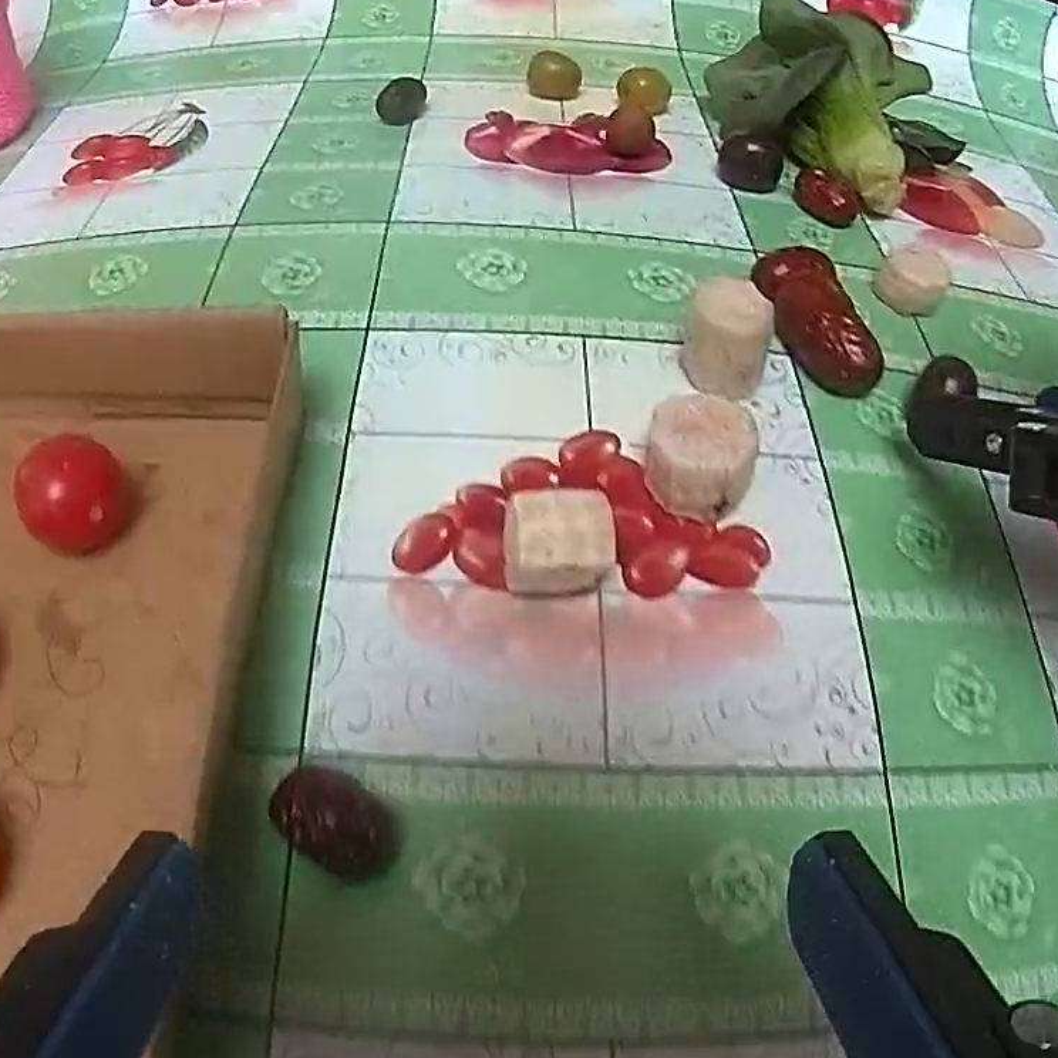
<question>The dark date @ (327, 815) is the target. Which way does the tomato @ (74, 494) have to move in the image to reach it, right or left?</question>
<answer>right</answer>
<question>For the dark date to reach the tomato @ (74, 494), which vertical direction in the image does it need to move?</question>
<answer>up</answer>
